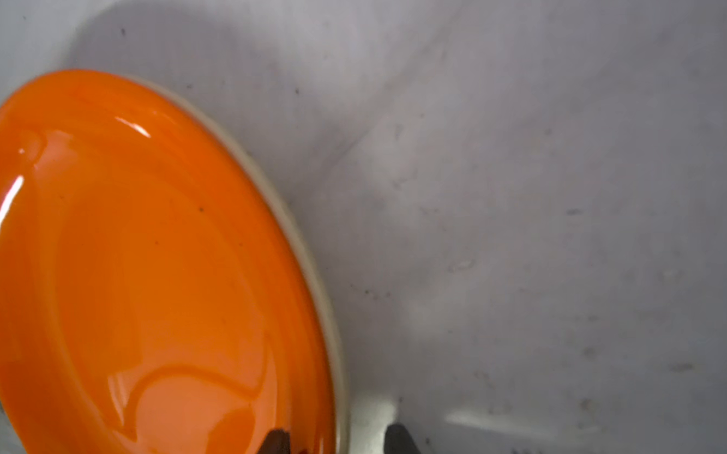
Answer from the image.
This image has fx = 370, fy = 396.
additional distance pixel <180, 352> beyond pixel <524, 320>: 0.030 m
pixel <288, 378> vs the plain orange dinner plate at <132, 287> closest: Pixel <288, 378>
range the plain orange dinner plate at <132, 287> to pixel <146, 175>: 0.038 m
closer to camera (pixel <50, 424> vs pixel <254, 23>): Pixel <254, 23>
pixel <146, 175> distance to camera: 0.098 m
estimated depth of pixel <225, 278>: 0.097 m
